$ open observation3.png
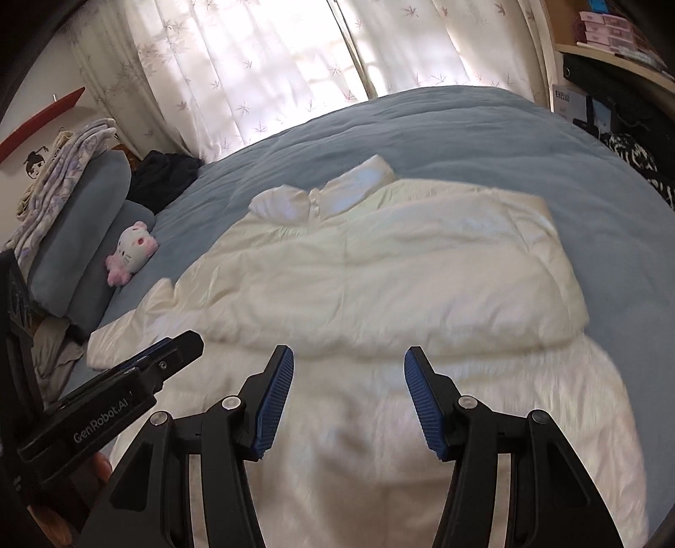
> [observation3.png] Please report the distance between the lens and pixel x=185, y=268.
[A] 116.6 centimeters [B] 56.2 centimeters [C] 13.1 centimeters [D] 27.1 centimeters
[B]
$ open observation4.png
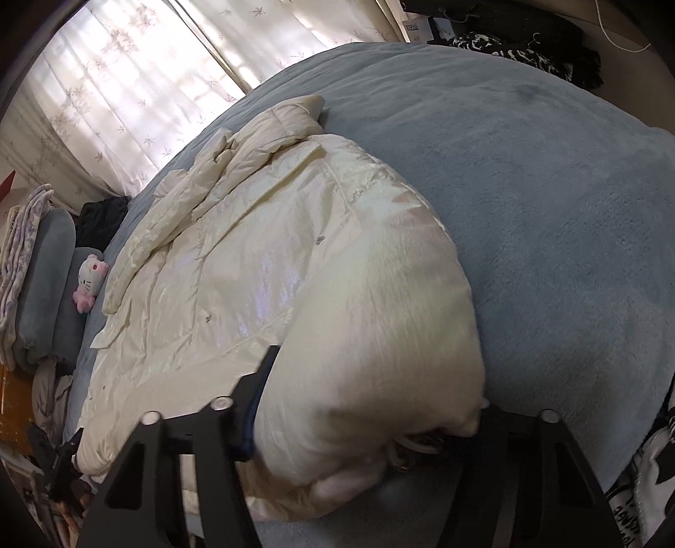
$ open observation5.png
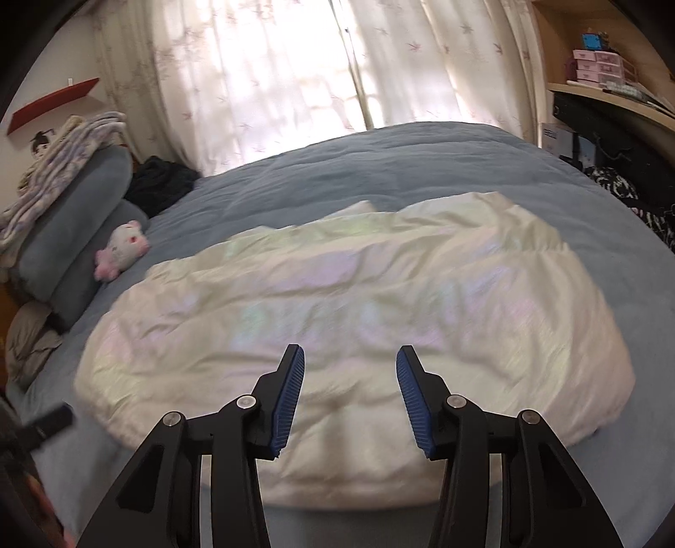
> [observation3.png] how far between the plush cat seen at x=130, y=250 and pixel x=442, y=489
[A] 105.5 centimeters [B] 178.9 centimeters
[A]
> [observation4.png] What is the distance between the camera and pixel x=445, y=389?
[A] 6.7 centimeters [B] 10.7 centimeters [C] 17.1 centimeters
[A]
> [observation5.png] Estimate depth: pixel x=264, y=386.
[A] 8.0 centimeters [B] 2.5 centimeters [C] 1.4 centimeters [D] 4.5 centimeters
[A]
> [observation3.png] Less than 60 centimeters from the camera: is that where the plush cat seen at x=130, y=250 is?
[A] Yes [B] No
[B]
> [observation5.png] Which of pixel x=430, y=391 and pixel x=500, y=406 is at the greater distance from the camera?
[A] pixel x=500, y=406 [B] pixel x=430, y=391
[A]
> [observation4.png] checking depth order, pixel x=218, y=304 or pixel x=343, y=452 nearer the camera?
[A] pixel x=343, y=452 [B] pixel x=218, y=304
[A]
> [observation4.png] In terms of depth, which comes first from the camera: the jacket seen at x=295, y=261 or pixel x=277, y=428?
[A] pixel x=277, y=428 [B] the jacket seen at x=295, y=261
[A]
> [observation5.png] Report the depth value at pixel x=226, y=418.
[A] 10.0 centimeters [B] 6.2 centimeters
[B]
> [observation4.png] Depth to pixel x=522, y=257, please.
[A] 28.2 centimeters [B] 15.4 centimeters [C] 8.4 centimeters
[B]
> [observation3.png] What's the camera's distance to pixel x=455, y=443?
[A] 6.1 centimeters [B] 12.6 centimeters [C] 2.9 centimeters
[A]
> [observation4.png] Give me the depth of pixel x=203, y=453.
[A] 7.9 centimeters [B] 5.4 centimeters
[B]
